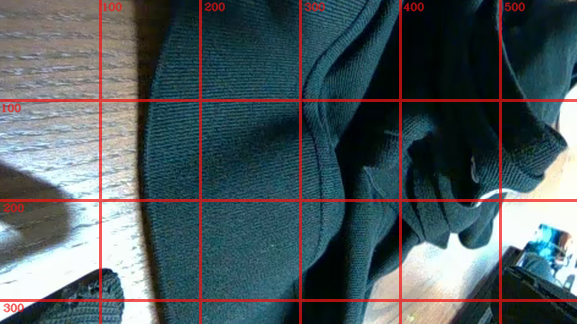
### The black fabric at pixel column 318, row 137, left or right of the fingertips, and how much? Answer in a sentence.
I'd say 0.2 inches to the right.

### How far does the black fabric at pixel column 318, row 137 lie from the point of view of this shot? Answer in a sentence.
I'd say 5.8 inches.

